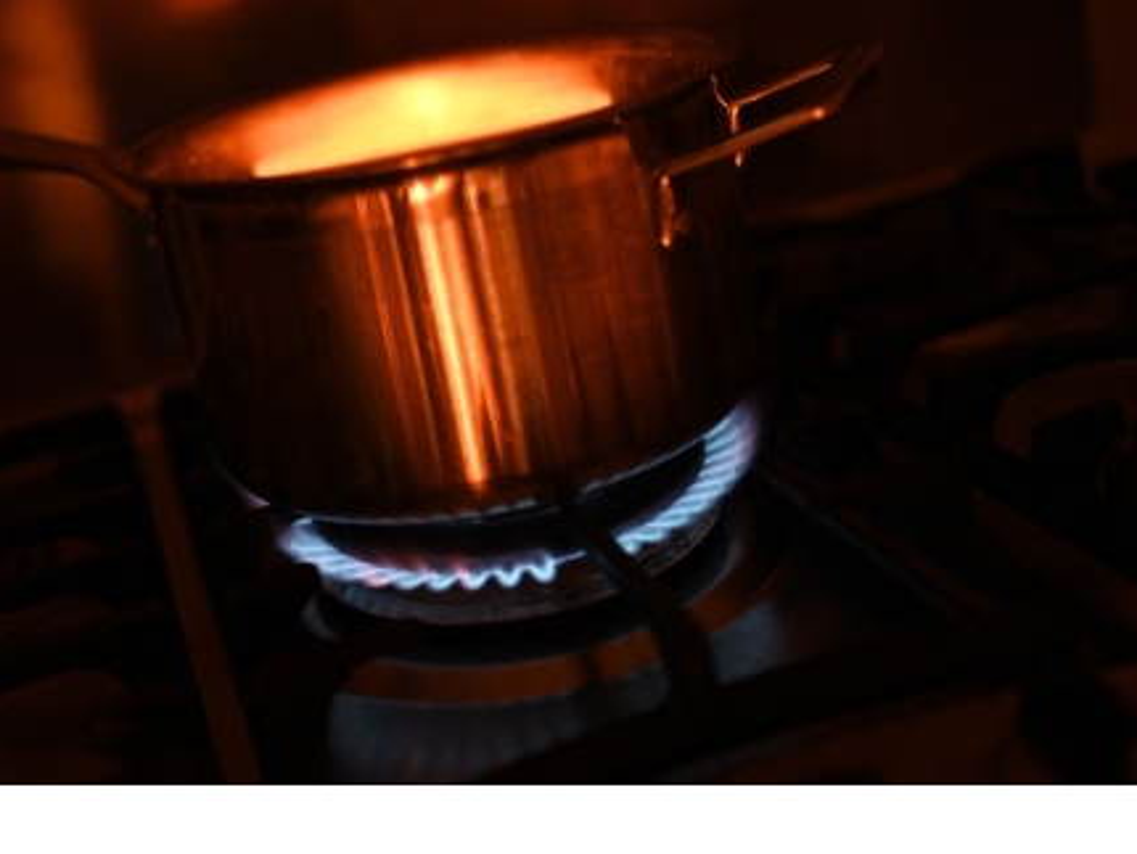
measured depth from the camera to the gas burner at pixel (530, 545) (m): 0.728
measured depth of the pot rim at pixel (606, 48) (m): 0.833
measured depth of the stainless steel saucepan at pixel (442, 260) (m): 0.686
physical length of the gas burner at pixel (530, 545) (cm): 13.2
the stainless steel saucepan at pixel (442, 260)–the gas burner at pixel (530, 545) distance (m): 0.102
